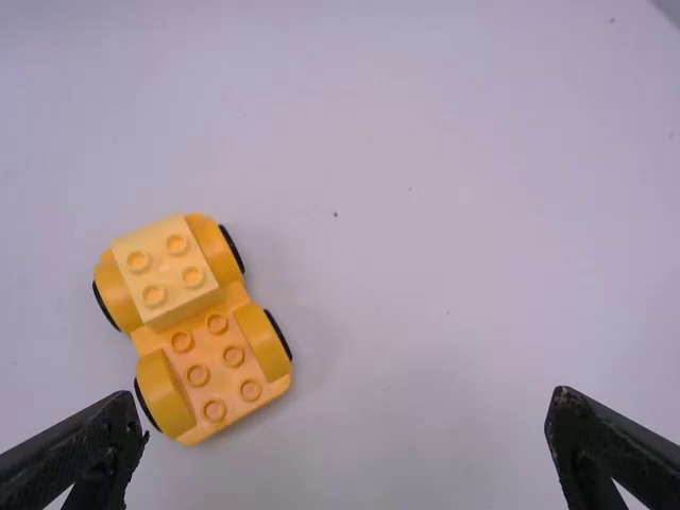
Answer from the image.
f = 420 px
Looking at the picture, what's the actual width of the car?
2.0 inches
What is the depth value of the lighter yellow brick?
6.6 inches
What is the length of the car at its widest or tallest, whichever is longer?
3.5 inches
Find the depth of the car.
6.9 inches
